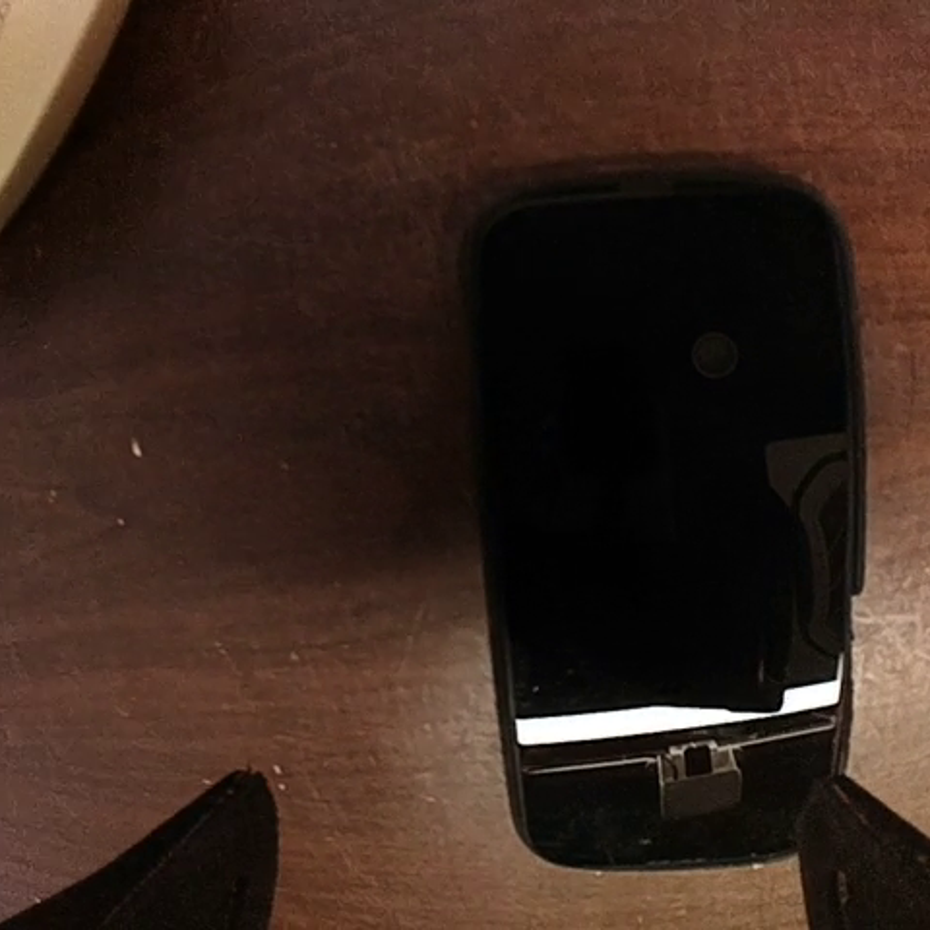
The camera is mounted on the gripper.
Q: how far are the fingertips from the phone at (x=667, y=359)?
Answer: About 8.4 centimetres.
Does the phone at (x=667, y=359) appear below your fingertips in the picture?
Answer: No.
